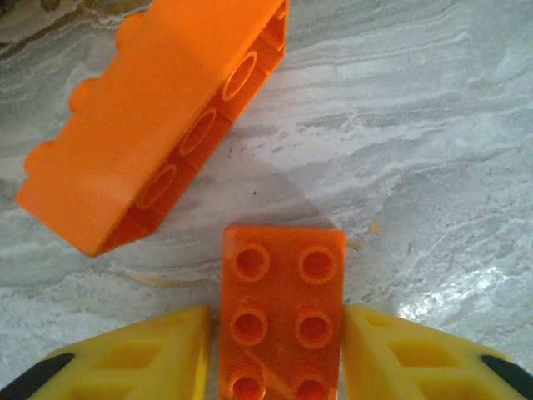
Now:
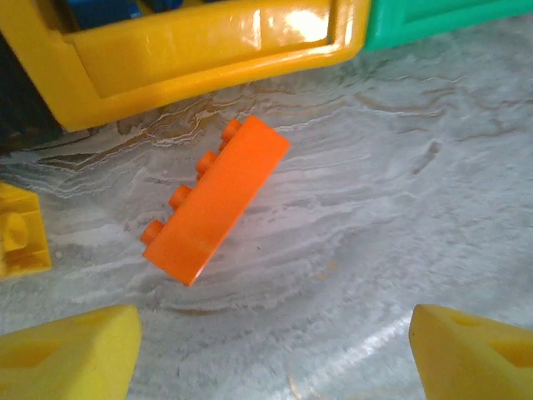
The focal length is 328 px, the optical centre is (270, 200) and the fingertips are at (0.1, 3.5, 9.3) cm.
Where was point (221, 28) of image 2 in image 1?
out of view
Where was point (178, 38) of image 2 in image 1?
out of view
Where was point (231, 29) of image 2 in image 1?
out of view
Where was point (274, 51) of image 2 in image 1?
out of view
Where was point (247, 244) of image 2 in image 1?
[236, 186]
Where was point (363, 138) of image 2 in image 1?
[456, 3]
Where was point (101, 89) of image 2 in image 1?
out of view
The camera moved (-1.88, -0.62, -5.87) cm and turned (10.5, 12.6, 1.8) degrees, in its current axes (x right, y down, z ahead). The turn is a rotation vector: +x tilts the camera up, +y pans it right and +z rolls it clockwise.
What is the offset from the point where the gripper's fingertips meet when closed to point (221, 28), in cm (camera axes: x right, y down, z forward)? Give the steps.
Same point in image 1: out of view, so can't triangulate
Depth by eye ≈ 11.2 cm
Right of the camera = (x − centre x) × depth / focal length = (221 − 270) × 11.2 / 328 = -1.7 cm
Down from the camera = (y − centre y) × depth / focal length = (28 − 200) × 11.2 / 328 = -5.9 cm
From the fingertips = (right, down, depth) − fingertips = (-1.7, -5.9, 11.2) − (0.1, 3.5, 9.3) = (-1.8, -9.4, 1.9) cm
Would closing now pinch that exact spot? no
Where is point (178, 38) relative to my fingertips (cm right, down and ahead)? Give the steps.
Same point in image 1: out of view, so can't triangulate
Depth by eye ≈ 10.8 cm
Right of the camera = (x − centre x) × depth / focal length = (178 − 270) × 10.8 / 328 = -3.0 cm
Down from the camera = (y − centre y) × depth / focal length = (38 − 200) × 10.8 / 328 = -5.3 cm
From the fingertips = (right, down, depth) − fingertips = (-3.0, -5.3, 10.8) − (0.1, 3.5, 9.3) = (-3.1, -8.8, 1.5) cm
Would closing now pinch that exact spot? no
